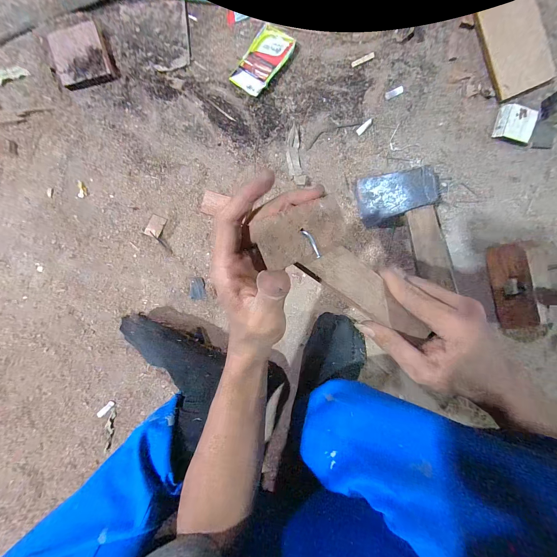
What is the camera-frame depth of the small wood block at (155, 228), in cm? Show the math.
Edges: (160, 216), (150, 236)
Actual size parallel to the image plane ≈ 3.7 cm
Size in the image = √((160 - 150)² + (236 - 216)²) = 22 px
Focal length ≈ 260 px
Distance from the camera = focal length × actual size / size in the image = 260 × 3.7 / 22 = 43.7 cm
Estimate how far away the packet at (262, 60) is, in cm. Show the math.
Edges: (284, 31), (244, 91)
Actual size parallel to the image plane ≈ 11.4 cm
Size in the image = √((284 - 244)² + (91 - 31)²) = 72 px
Distance from the camera = focal length × actual size / size in the image = 260 × 11.4 / 72 = 41.2 cm
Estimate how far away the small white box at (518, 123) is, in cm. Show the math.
Edges: (496, 117), (534, 129)
Actual size parallel to the image plane ≈ 6.5 cm
Size in the image = √((534 - 496)² + (129 - 117)²) = 40 px
Distance from the camera = focal length × actual size / size in the image = 260 × 6.5 / 40 = 42.2 cm
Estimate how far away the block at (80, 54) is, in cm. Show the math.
Edges: (69, 26), (88, 85)
Actual size parallel to the image plane ≈ 9.6 cm
Size in the image = √((88 - 69)² + (85 - 26)²) = 62 px
Distance from the camera = focal length × actual size / size in the image = 260 × 9.6 / 62 = 40.3 cm
